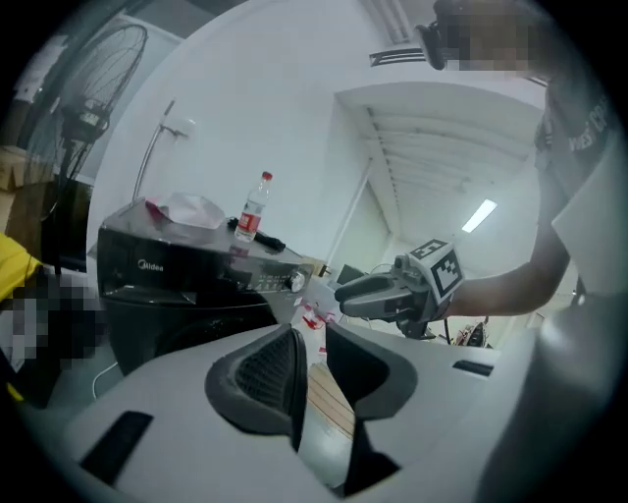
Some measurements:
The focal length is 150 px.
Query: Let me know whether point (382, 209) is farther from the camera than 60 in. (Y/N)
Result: Y
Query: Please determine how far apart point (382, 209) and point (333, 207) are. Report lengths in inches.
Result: 89.3 in
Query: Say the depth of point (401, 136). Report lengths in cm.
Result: 142.9 cm
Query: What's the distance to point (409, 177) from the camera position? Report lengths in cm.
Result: 214.2 cm
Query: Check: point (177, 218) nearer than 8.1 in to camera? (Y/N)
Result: N
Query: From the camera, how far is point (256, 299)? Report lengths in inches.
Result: 15.2 in
